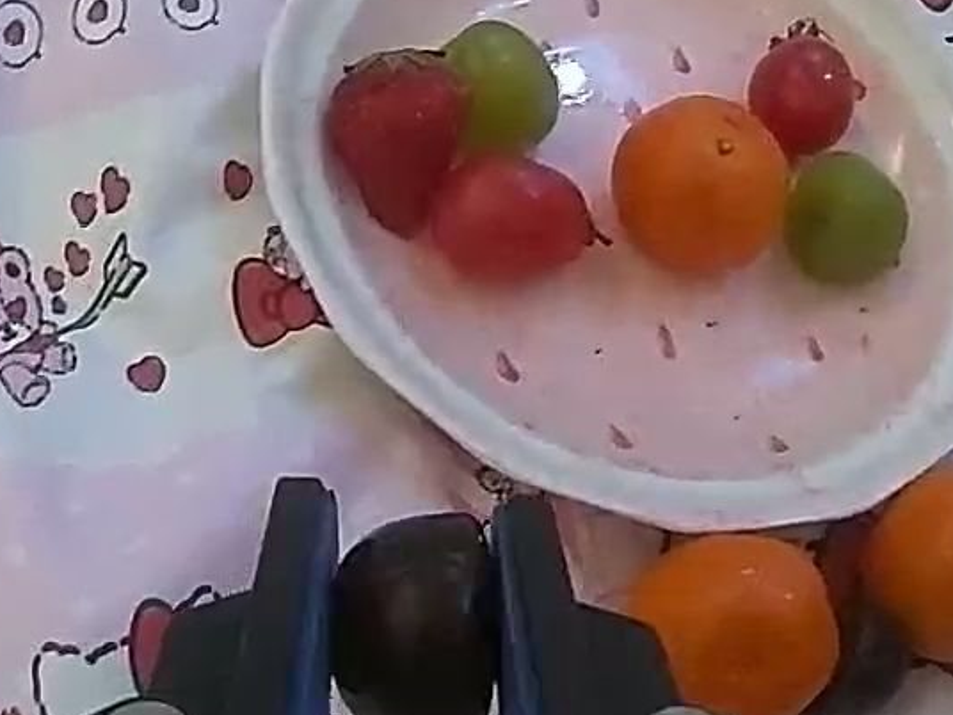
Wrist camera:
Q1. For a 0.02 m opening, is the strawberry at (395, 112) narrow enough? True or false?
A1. False

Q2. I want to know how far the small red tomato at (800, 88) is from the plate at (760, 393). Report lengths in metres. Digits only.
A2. 0.083

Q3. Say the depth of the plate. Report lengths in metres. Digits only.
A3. 0.250

